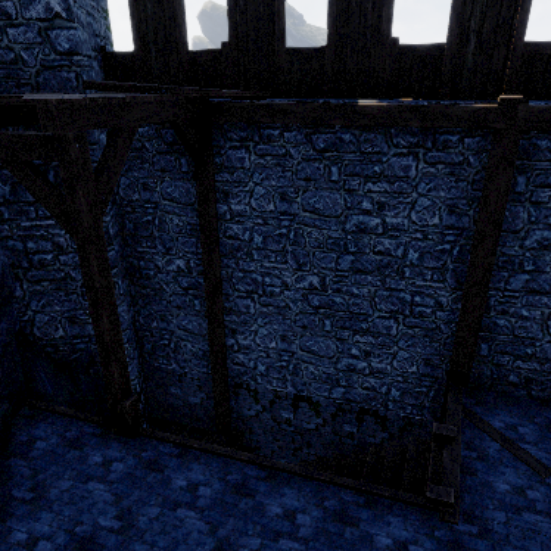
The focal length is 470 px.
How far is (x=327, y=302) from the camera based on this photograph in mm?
9412

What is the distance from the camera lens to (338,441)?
34.5ft

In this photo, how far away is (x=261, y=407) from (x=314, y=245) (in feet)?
14.1

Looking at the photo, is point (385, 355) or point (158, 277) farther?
point (158, 277)

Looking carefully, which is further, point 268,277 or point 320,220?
point 268,277

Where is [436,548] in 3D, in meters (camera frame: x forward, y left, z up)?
(5.60, -2.05, -3.48)

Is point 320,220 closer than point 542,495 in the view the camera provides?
No

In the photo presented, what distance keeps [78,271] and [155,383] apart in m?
3.92

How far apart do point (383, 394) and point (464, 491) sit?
3.28 meters

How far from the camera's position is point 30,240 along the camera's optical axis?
897 centimetres

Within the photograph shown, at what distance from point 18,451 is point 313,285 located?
19.3ft

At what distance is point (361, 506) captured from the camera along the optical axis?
6257mm

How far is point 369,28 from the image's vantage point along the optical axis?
27.9ft

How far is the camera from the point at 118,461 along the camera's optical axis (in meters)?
7.14

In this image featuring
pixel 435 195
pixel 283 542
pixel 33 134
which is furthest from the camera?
pixel 435 195

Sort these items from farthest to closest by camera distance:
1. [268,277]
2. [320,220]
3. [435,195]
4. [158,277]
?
[158,277] > [268,277] > [320,220] > [435,195]

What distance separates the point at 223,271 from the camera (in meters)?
10.0

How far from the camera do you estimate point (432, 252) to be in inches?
329

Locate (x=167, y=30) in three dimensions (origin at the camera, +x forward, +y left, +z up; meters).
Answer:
(9.77, 2.09, 4.69)

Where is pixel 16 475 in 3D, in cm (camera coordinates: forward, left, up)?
(691, 391, -304)

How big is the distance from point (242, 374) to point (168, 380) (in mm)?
2140

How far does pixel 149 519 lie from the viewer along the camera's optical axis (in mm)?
6107

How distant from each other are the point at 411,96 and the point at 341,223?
2.48 m
